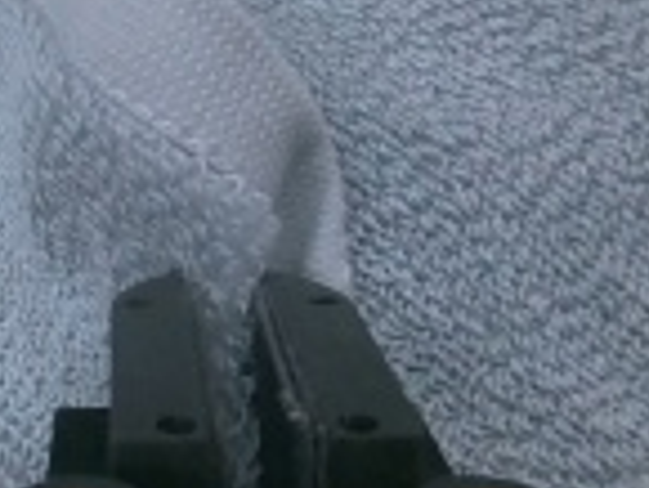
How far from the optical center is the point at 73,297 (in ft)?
0.361

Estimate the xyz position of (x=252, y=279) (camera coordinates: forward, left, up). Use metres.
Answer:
(0.107, 0.008, -0.004)

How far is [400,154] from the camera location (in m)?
0.123

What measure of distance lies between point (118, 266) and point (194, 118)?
22 millimetres

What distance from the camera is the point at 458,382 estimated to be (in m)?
0.104

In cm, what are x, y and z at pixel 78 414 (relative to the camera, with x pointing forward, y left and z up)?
(8.8, 2.3, -1.6)

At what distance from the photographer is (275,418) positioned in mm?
87

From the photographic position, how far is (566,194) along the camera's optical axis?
118 mm

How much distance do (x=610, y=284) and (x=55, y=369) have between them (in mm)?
60

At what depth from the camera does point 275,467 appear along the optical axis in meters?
0.086

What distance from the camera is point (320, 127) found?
12.5cm

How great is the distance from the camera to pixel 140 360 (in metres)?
0.087

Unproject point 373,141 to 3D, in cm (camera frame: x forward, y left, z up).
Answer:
(12.5, -0.5, 1.3)

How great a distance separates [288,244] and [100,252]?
22 mm

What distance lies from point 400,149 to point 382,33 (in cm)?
2.2

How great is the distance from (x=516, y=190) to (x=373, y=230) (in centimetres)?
1.7

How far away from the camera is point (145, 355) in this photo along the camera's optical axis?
0.287 ft
